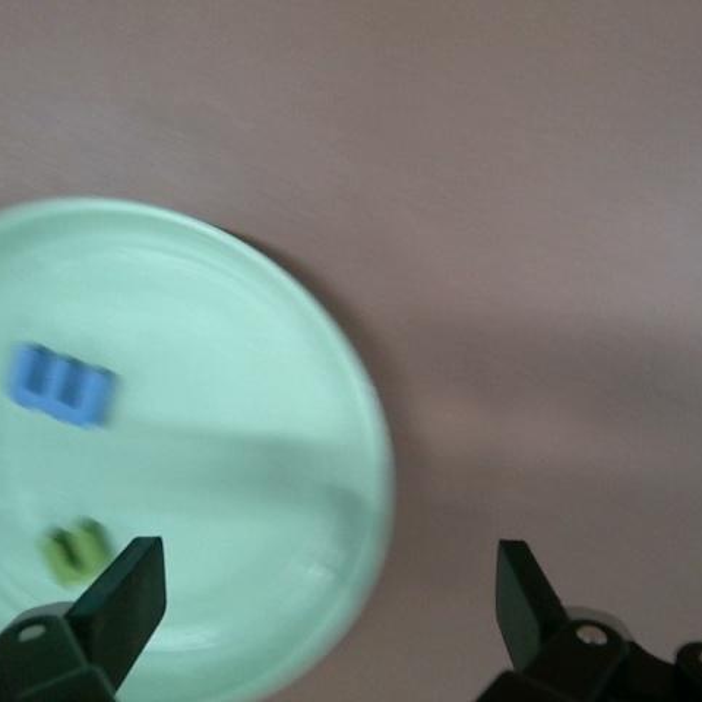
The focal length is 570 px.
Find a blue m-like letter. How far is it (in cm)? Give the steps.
Position in the image: (60, 383)
Opposite edges: (11, 369), (110, 404)
Apparent span = √((110 - 11)² + (404 - 369)²) = 105 px
True span ≈ 3.9 cm
Distance from the camera = focal length × true span / apparent span = 570 × 3.9 / 105 = 21.2 cm
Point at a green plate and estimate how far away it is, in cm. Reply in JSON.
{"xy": [332, 380], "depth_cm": 20.7}
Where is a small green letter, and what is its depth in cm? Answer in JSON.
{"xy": [76, 553], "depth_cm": 23.1}
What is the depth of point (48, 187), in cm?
21.5
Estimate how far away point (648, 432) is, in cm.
22.5
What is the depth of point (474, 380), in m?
0.222
